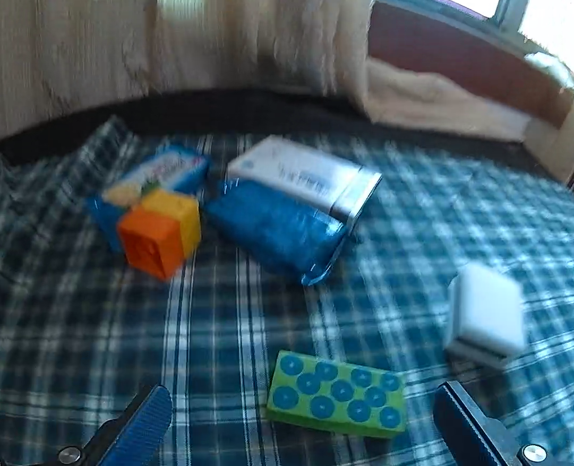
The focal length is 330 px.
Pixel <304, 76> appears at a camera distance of 34.4 cm.
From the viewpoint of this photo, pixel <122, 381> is 13.0 cm away.
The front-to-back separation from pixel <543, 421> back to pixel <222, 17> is 16.4 cm.
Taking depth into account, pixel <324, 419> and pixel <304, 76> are 34.3 cm apart.
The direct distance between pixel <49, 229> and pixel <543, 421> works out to 35.5 cm.
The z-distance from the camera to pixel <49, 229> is 19.5 cm.
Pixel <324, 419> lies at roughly 11.6 cm from the camera.
